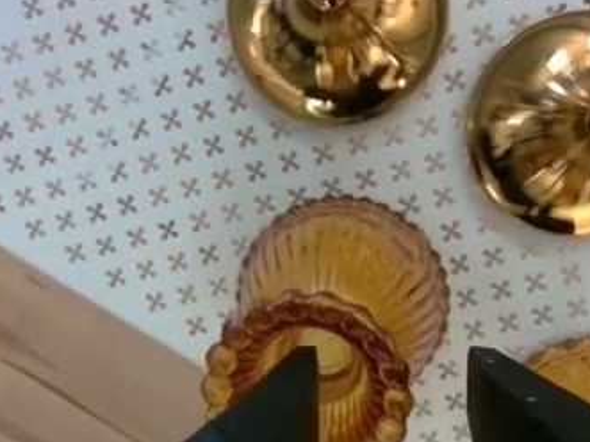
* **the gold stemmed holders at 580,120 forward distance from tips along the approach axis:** 71 millimetres
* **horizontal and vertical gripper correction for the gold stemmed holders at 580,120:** 53 millimetres right; 41 millimetres up
